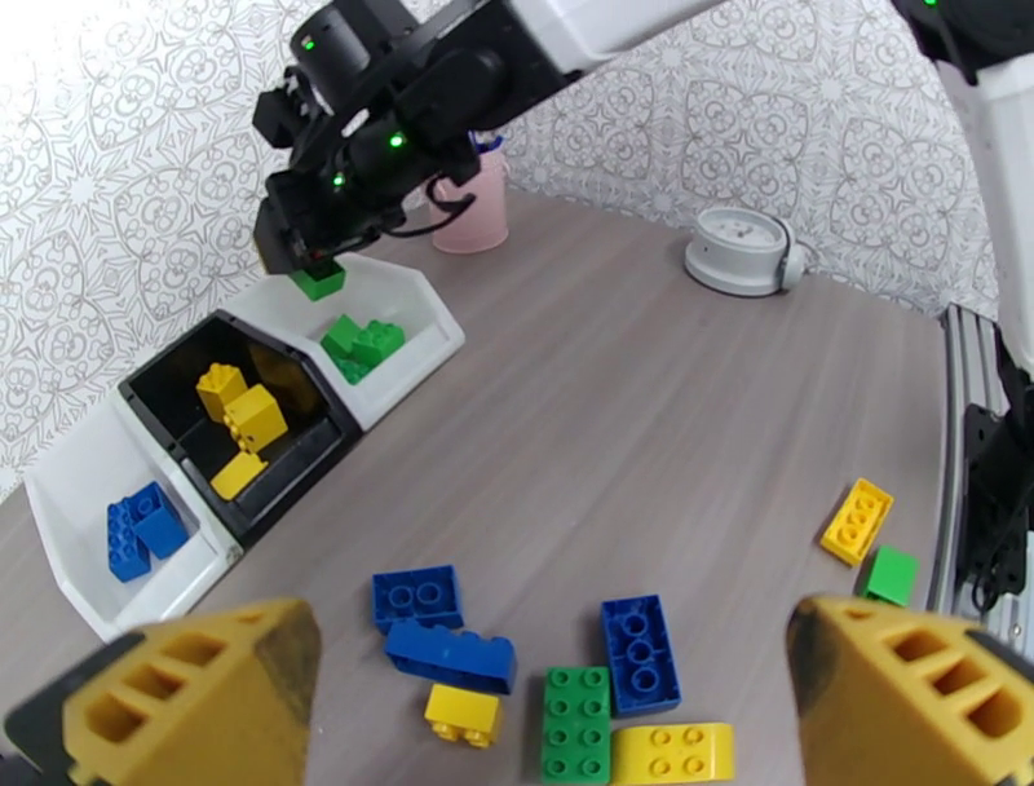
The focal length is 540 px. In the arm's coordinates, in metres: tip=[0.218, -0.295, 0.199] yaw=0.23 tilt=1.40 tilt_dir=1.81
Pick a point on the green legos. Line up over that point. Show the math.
Green legos: pixel (362, 343)
Spot straight below the gripper: (557, 775)
Gap right in the image ≈ -0.148 m
Gap up in the image ≈ 0.301 m
Image right, in the arm's axes = (cos(yaw), sin(yaw)) = (cos(0.23), sin(0.23)) = (0.974, 0.228)
Image up, in the arm's axes = (-sin(yaw), cos(yaw)) = (-0.228, 0.974)
Move = gap right × image right + gap up × image up = -0.148 × (0.974, 0.228) + 0.301 × (-0.228, 0.974) = (-0.213, 0.259) m
Target = tip + move = (0.218, -0.295) + (-0.213, 0.259) = (0.005, -0.036) m
Distance to move = √((-0.213)² + 0.259²) = 0.335 m
Lined up before moving (within 0.02 m)? 0.335 ≥ 0.02, so no
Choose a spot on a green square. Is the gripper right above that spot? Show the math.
Green square: pixel (889, 575)
Spot straight below the gripper: (557, 775)
Gap right in the image ≈ 0.209 m
Gap up in the image ≈ 0.091 m
Image right, in the arm's axes = (cos(yaw), sin(yaw)) = (cos(0.23), sin(0.23)) = (0.974, 0.228)
Image up, in the arm's axes = (-sin(yaw), cos(yaw)) = (-0.228, 0.974)
Move = gap right × image right + gap up × image up = 0.209 × (0.974, 0.228) + 0.091 × (-0.228, 0.974) = (0.183, 0.136) m
Target = tip + move = (0.218, -0.295) + (0.183, 0.136) = (0.401, -0.159) m
Distance to move = √(0.183² + 0.136²) = 0.228 m
Lined up (within 0.02 m)? 0.228 ≥ 0.02, so no
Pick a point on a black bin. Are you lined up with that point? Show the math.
Black bin: pixel (310, 447)
Spot straight below the gripper: (557, 775)
Gap right in the image ≈ -0.159 m
Gap up in the image ≈ 0.192 m
Image right, in the arm's axes = (cos(yaw), sin(yaw)) = (cos(0.23), sin(0.23)) = (0.974, 0.228)
Image up, in the arm's axes = (-sin(yaw), cos(yaw)) = (-0.228, 0.974)
Move = gap right × image right + gap up × image up = -0.159 × (0.974, 0.228) + 0.192 × (-0.228, 0.974) = (-0.199, 0.151) m
Target = tip + move = (0.218, -0.295) + (-0.199, 0.151) = (0.019, -0.144) m
Distance to move = √((-0.199)² + 0.151²) = 0.250 m
Lined up (within 0.02 m)? 0.250 ≥ 0.02, so no
